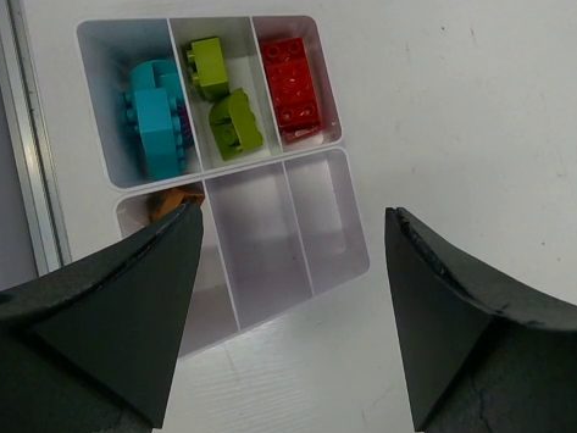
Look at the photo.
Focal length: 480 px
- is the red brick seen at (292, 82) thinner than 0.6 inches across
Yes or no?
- No.
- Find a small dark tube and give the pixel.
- Not in the image.
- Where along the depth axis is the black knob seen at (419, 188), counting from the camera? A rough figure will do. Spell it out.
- Black knob not visible.
